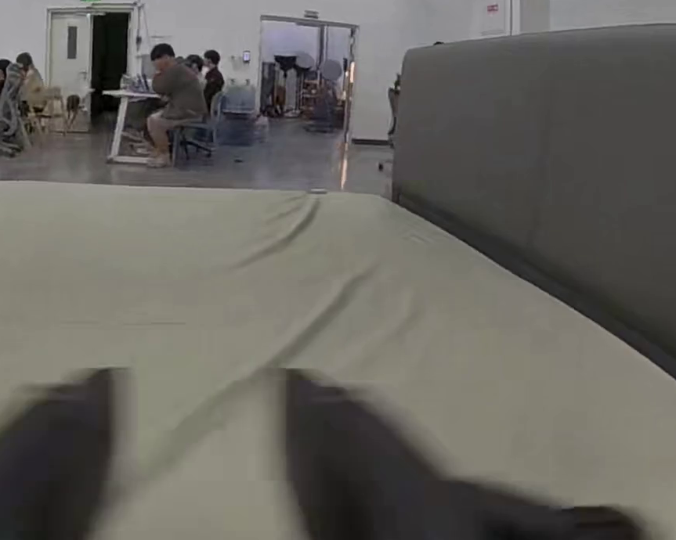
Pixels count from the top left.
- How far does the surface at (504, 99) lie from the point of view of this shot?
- 959 millimetres.
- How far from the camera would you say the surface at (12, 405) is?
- 365 millimetres.
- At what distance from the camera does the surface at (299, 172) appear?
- 4784 millimetres.
